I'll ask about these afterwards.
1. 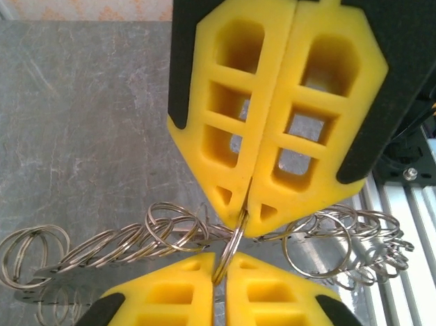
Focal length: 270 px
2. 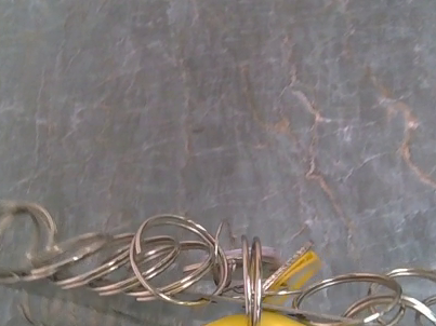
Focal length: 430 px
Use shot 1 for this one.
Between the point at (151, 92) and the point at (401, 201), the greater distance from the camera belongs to the point at (151, 92).
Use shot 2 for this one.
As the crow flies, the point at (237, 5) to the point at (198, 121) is 13 centimeters.
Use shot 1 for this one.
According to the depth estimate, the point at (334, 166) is 6 centimeters from the camera.
